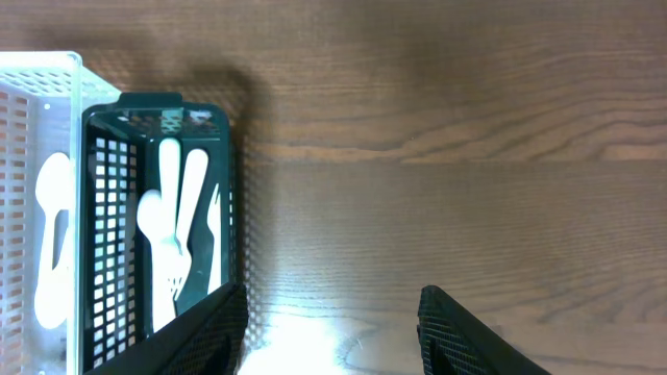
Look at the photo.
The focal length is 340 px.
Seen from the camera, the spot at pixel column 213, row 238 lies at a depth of 36.1 cm.
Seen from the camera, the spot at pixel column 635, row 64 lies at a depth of 38.0 cm.
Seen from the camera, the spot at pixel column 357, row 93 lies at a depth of 37.6 cm.
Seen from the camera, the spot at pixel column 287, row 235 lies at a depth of 37.1 cm.
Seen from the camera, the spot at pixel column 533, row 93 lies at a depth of 37.8 cm.
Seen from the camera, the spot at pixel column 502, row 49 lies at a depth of 37.9 cm.
